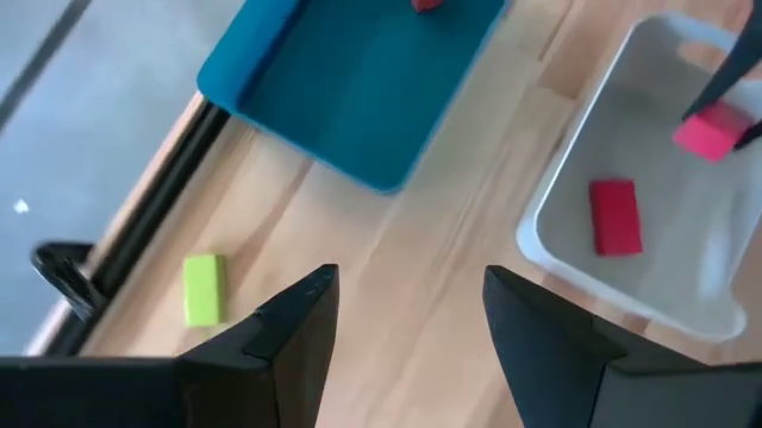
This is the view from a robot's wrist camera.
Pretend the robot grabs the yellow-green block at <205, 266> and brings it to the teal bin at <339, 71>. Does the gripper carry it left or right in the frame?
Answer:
right
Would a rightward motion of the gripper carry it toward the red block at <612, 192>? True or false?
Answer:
true
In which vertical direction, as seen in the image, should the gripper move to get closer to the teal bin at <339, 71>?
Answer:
up
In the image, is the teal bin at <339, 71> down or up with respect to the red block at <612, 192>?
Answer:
up
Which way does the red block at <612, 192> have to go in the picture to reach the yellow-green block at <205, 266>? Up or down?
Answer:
down
